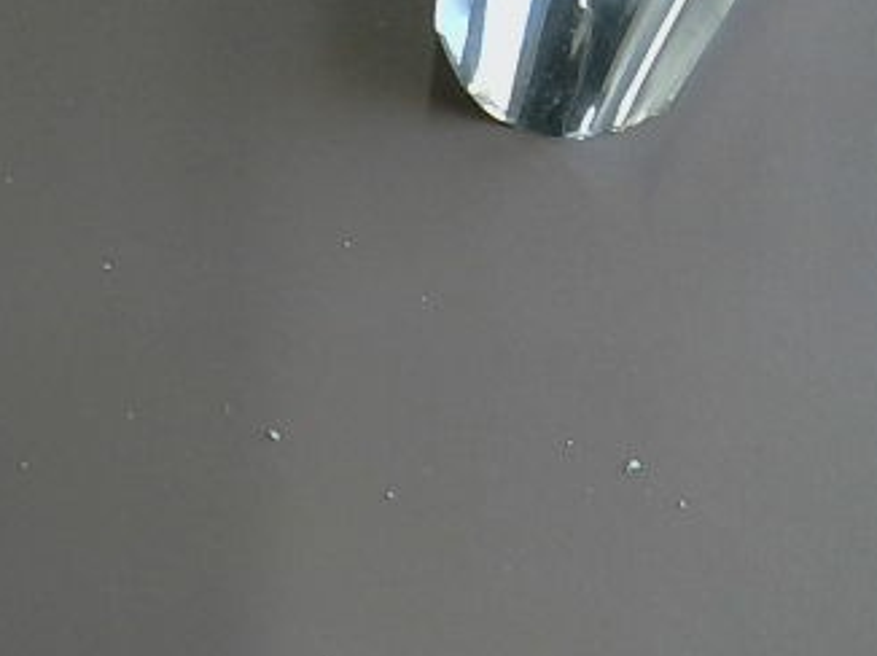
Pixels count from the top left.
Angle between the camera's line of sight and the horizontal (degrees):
86
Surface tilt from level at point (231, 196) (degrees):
0
